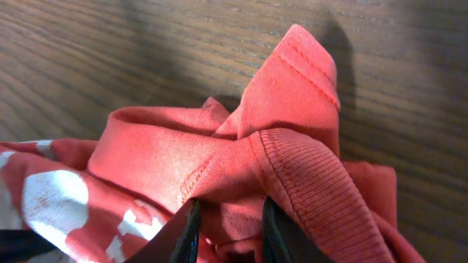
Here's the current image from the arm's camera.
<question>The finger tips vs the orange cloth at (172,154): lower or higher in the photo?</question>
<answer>Lower</answer>
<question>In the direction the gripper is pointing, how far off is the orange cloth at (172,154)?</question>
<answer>About 0.8 inches</answer>
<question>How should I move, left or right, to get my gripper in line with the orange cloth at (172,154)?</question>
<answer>Left</answer>
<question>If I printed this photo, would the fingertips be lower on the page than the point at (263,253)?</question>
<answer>No</answer>
